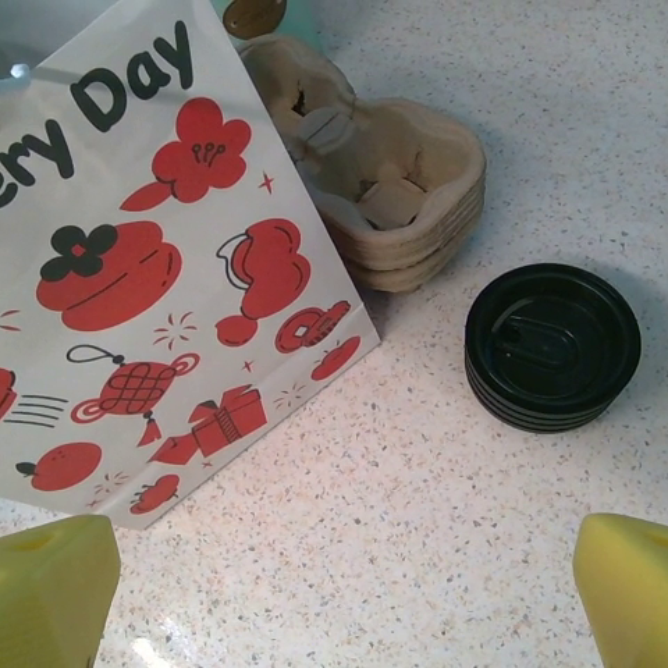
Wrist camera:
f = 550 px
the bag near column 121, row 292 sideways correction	Left: 8.8 centimetres
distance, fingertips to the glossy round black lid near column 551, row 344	24.8 centimetres
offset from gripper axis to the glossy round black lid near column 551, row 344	Right: 11.9 centimetres / down: 6.6 centimetres
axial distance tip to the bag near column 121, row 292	13.5 centimetres
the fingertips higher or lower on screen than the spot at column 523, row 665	Higher
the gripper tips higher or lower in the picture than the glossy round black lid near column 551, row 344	Lower
